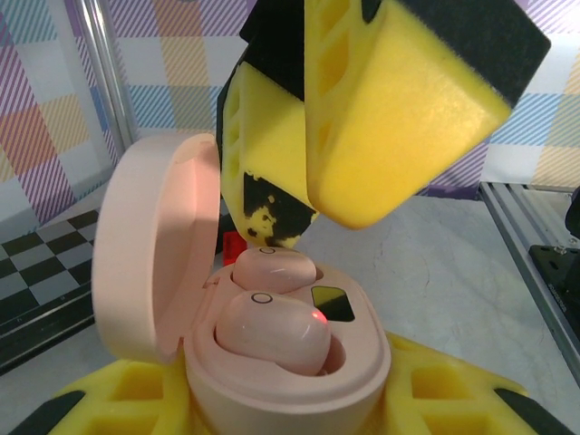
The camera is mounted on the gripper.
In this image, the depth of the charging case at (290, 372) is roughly 57 millimetres.
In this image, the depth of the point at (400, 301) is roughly 410 millimetres.
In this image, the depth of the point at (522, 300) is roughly 406 millimetres.
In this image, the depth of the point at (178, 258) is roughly 83 millimetres.
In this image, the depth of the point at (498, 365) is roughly 334 millimetres.
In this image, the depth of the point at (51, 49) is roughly 596 millimetres.
